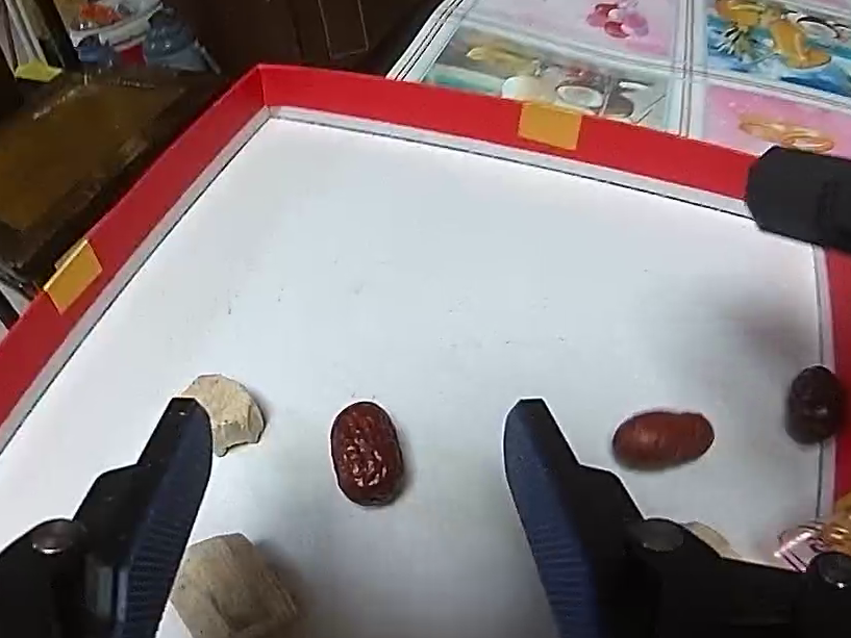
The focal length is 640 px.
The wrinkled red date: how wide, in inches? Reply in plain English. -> The width across the wrinkled red date works out to 0.8 in.
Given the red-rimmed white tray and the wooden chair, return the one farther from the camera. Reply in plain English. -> Of the red-rimmed white tray and the wooden chair, the more distant from the viewpoint is the wooden chair.
